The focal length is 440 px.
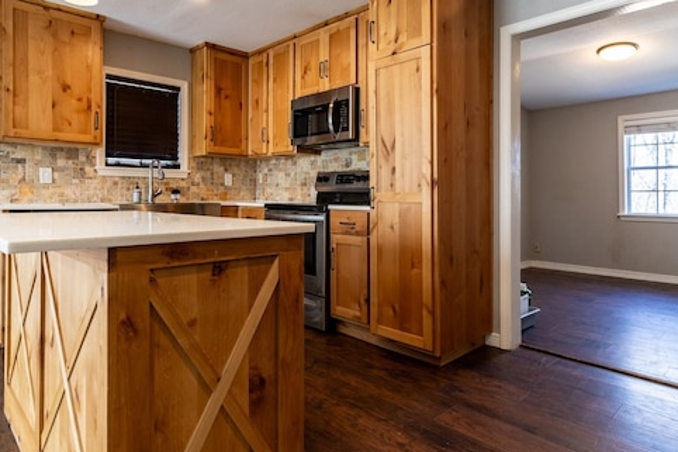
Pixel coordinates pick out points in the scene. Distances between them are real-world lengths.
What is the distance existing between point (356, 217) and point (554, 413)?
156 centimetres

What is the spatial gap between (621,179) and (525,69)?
2.30 m

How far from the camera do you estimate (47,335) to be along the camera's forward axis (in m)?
1.46

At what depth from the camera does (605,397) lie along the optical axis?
7.32ft

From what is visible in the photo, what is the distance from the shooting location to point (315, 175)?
4.26m

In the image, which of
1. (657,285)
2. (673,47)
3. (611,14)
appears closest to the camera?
(611,14)

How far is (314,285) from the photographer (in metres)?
3.33

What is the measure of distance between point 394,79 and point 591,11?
45.9 inches

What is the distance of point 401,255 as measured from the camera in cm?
270

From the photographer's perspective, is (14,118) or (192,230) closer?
(192,230)

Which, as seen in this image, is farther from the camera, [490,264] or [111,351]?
[490,264]

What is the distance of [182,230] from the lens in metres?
1.16

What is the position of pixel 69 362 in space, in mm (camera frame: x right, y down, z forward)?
(-756, 380, 1247)

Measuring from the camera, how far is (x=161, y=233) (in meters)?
1.09

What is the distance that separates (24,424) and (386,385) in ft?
5.26

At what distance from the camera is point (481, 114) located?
283 centimetres

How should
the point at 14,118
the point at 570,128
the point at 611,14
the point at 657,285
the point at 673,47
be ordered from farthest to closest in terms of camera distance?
the point at 570,128, the point at 657,285, the point at 673,47, the point at 14,118, the point at 611,14

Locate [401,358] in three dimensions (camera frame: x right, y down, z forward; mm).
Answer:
(390, 817, 2769)

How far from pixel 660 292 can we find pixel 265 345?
197 inches

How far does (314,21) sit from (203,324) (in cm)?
313

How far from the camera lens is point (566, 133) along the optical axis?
20.1ft

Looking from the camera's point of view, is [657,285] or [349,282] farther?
[657,285]

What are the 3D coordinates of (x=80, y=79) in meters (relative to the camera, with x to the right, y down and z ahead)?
(-2.06, -1.17, 3.41)
